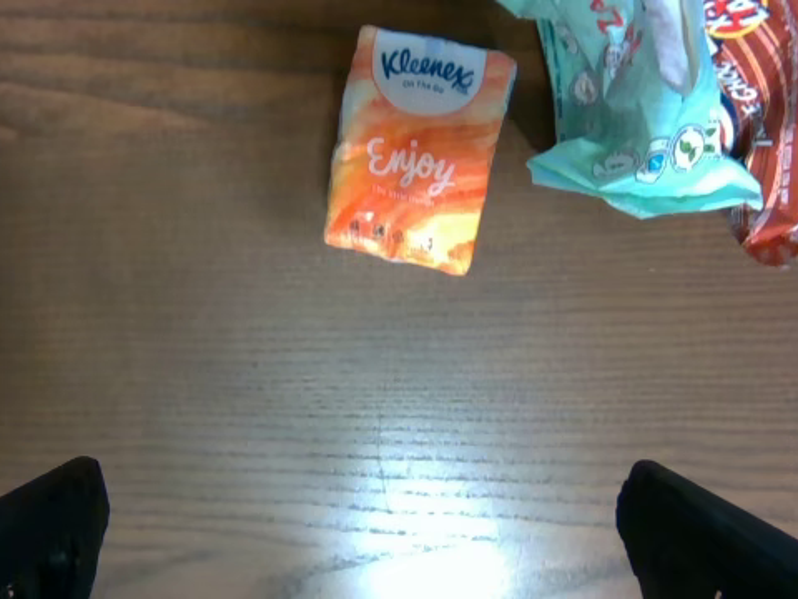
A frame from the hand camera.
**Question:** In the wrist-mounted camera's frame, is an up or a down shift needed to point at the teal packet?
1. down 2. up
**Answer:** 2.

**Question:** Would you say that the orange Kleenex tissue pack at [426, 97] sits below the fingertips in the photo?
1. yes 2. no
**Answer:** 2.

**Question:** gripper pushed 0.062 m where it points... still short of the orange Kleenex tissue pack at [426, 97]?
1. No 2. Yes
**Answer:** 2.

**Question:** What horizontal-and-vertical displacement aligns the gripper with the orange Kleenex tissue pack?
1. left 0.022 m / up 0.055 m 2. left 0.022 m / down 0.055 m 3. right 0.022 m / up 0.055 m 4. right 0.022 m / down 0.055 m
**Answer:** 3.

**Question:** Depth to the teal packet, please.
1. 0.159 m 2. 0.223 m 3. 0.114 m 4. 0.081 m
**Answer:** 1.

